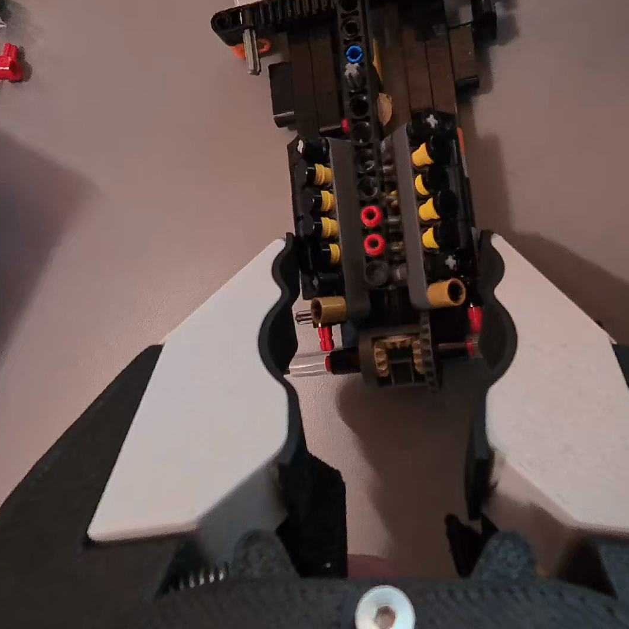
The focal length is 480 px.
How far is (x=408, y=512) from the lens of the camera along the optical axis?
0.520 ft

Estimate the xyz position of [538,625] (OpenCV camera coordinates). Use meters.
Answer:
(0.023, 0.032, 0.047)

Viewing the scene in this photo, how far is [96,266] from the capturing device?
0.200 metres

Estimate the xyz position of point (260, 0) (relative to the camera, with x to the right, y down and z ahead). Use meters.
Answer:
(-0.017, -0.107, 0.159)

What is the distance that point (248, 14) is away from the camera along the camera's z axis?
15.9 centimetres

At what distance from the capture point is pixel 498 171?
15.2cm

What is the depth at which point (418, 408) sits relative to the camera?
6.23 inches

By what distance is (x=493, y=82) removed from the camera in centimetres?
15.3

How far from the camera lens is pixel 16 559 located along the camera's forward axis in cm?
6.7

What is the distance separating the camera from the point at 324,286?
5.38 inches

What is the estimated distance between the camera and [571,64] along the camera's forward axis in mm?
144
